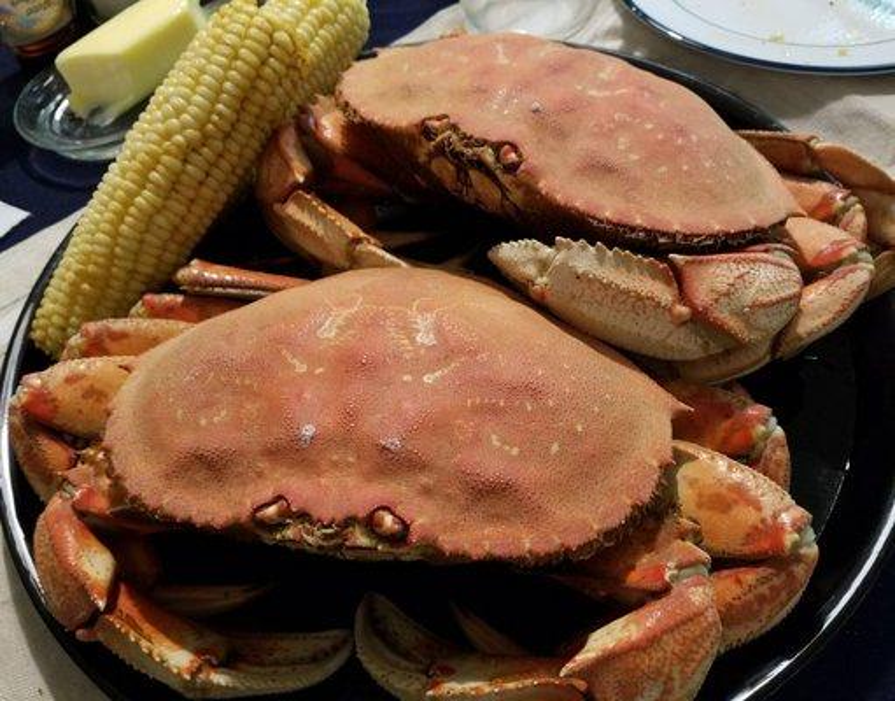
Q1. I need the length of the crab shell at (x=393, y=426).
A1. ~166 mm.

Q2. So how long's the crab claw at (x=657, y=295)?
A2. ~98 mm.

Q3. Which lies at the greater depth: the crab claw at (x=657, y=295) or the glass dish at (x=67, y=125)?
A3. The glass dish.

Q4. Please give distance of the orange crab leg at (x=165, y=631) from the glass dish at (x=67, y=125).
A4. ~348 mm.

